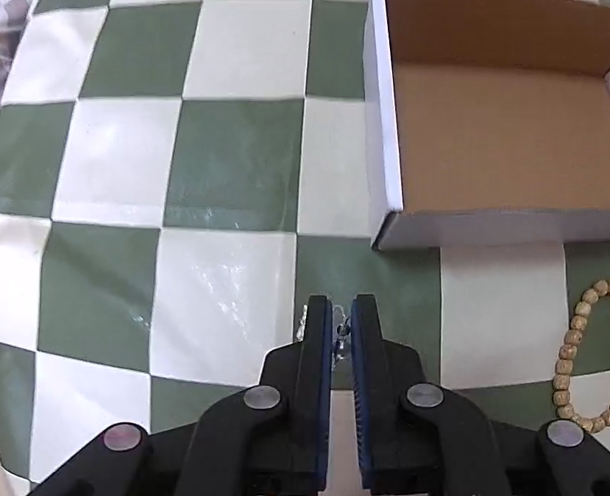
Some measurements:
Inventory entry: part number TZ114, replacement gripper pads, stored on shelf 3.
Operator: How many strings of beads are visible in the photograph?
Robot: One string
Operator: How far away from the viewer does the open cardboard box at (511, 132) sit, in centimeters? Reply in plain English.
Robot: Estimated at 24.0 cm.
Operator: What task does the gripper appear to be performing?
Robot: Picking up a small shiny object
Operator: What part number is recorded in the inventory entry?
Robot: TZ114
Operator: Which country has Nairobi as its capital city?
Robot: Nairobi is the capital city of Kenya.
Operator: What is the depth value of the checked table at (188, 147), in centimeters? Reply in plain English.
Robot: It's about 24.6 cm away.
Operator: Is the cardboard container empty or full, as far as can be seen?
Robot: The visible part of the container is empty.
